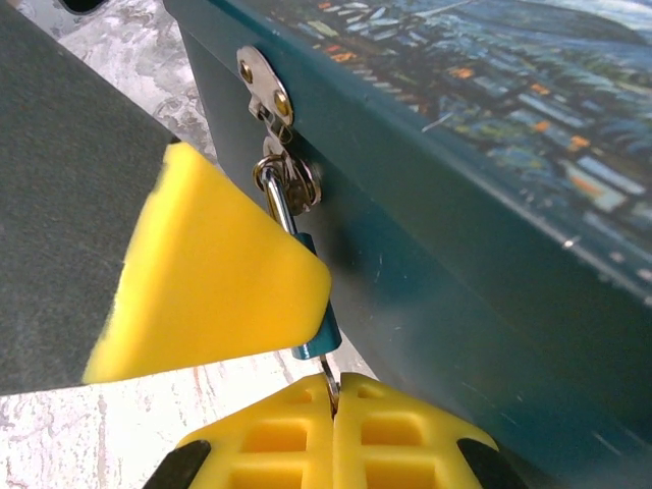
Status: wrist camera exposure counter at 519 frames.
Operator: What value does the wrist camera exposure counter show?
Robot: 519 frames
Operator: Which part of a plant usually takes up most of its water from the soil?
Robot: The roots usually take up most of a plant's water.
Operator: Depth order question: does the point at (12, 184) come after the point at (277, 339) going away from the camera? Return a boolean.
Robot: False
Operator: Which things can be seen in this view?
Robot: A dark teal box with a metal latch, a padlock, a key, yellow gripper parts and a pale streaked surface are in view.
Operator: Roughly how far is the padlock @ (314, 344) from the point at (12, 184) in the actual scene? A rough figure will do. Reply in plain English.
Robot: approx 2 inches
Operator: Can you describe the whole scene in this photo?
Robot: A dark teal box with a picture on its lid stands on a pale, streaked surface, with a padlock hanging from its metal latch. Yellow ribbed gripper fingers hold a key at the bottom of the lock. Another yellow piece attached to a dark grey part reaches in from the left.
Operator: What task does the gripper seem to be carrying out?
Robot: Using a key in a padlock
